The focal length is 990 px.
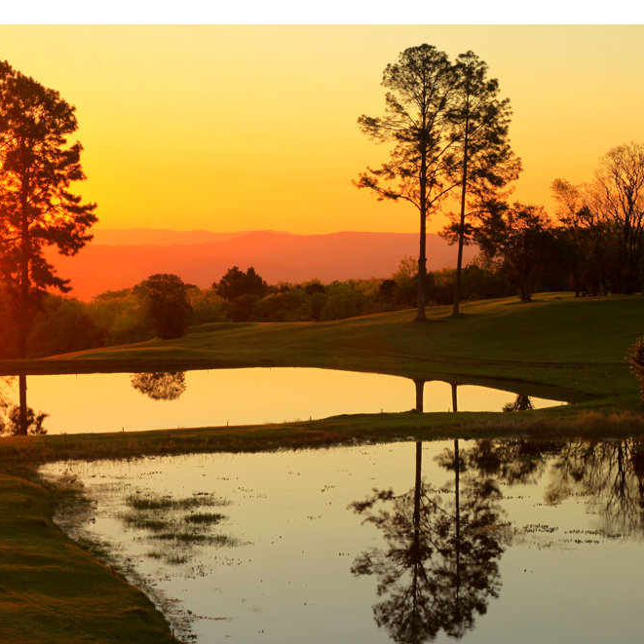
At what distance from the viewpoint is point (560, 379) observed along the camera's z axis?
47.3m

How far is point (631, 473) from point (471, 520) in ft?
22.7

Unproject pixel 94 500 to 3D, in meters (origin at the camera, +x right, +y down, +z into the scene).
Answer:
(-5.35, 4.20, 23.67)

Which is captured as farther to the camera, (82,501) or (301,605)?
(82,501)

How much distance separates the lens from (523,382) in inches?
1907

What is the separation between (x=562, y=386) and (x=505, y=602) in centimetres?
3075

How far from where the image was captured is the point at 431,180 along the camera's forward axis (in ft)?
255

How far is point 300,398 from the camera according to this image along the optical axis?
43958 millimetres

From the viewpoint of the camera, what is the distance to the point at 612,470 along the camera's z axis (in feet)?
87.4

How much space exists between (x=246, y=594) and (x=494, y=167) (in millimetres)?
65334

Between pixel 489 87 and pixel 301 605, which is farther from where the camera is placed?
pixel 489 87

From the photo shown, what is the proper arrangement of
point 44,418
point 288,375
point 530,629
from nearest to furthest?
point 530,629
point 44,418
point 288,375

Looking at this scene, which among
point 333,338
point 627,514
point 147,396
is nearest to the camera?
point 627,514

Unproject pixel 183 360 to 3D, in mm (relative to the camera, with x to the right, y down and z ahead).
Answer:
(-8474, 2420, 61949)

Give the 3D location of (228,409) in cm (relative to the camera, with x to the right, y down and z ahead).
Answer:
(-378, 357, 4062)

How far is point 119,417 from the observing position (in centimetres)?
3850

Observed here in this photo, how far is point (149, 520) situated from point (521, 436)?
14.7 metres

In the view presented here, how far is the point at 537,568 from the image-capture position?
17.5m

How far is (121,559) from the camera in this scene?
18553 mm

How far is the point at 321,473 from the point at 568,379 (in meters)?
23.2

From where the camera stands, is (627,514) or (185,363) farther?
(185,363)

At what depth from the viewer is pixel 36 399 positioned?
44371 millimetres

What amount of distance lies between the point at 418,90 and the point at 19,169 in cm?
2992
